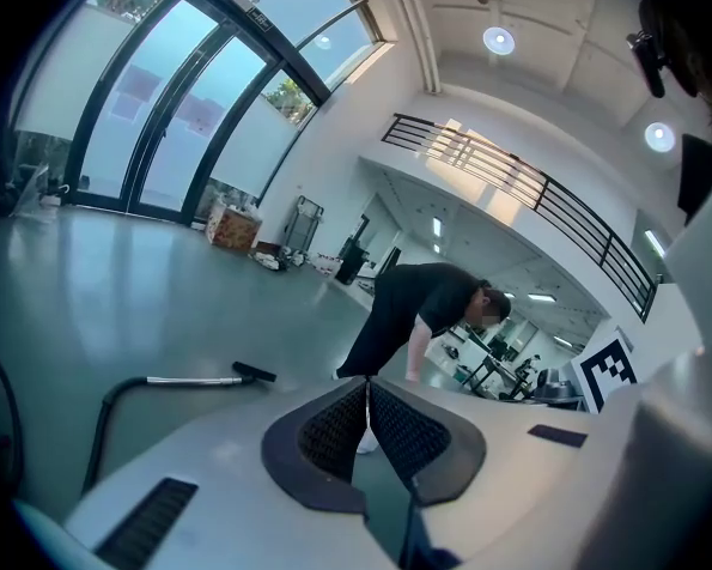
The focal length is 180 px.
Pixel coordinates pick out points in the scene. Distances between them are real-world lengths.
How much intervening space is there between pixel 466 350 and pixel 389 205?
189.89 inches

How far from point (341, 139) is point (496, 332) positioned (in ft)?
27.93

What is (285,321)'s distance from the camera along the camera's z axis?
155.1 centimetres

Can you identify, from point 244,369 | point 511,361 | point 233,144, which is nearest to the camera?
point 244,369

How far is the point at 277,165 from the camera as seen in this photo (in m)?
2.37

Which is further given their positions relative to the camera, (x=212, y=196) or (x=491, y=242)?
(x=491, y=242)

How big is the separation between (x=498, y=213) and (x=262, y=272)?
3295 millimetres

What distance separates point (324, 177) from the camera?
287.9 cm

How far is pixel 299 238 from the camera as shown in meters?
3.12

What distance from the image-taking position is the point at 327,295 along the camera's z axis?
2713 mm

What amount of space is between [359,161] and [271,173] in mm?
1736

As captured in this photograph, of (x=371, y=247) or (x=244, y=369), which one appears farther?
(x=371, y=247)

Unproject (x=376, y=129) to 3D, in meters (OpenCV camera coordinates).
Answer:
(0.361, -3.007, 2.881)

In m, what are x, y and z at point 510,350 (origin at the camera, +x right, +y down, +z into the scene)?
(6.593, 2.790, 6.016)

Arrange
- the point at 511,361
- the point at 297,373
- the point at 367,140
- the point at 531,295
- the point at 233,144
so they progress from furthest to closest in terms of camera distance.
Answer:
1. the point at 511,361
2. the point at 531,295
3. the point at 367,140
4. the point at 233,144
5. the point at 297,373

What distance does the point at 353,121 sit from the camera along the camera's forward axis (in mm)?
2460

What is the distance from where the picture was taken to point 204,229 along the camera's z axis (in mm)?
2026

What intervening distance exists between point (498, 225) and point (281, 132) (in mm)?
3443

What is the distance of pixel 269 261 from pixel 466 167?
3375 mm

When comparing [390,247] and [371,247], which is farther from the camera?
[390,247]

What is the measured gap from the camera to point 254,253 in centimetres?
245.3

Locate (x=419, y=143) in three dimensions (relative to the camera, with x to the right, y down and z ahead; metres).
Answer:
(1.118, -2.585, 2.694)

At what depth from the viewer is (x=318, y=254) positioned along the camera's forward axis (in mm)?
3882
